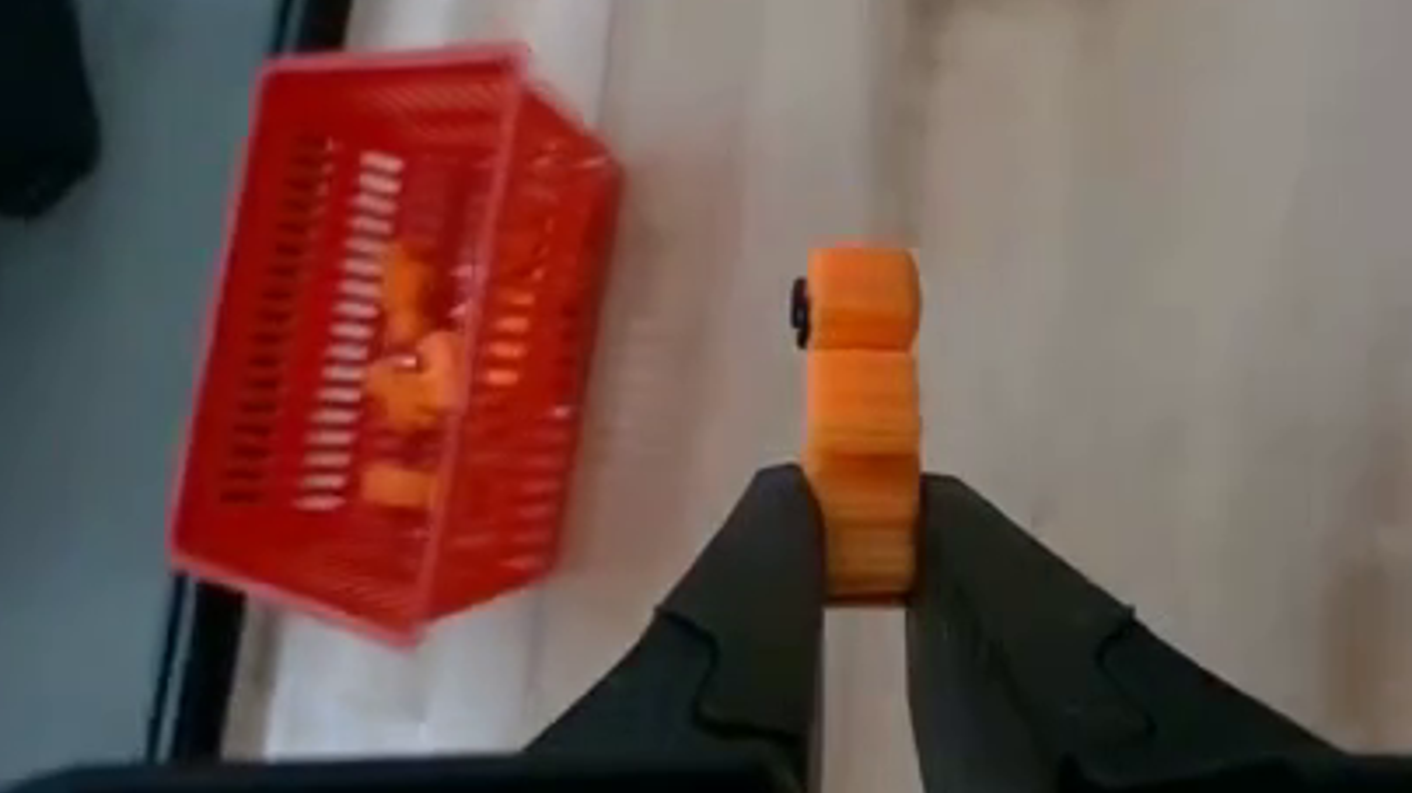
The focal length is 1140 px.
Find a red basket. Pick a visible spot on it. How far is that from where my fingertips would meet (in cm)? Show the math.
Where the fingertips would meet: at (866, 526), depth ≈ 11.0 cm
Red basket: at (421, 155), depth ≈ 36.8 cm
Ahead = object depth - fingertip depth = 36.8 - 11.0 = 25.8 cm
Right of the fingertips ≈ -12.1 cm
Down from the fingertips ≈ -7.5 cm
Total distance = √(ahead² + right² + down²) = √(25.8² + (-12.1)² + (-7.5)²) = 29.5 cm
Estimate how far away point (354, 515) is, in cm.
35.9
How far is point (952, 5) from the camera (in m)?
0.283
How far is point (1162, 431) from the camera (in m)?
0.240
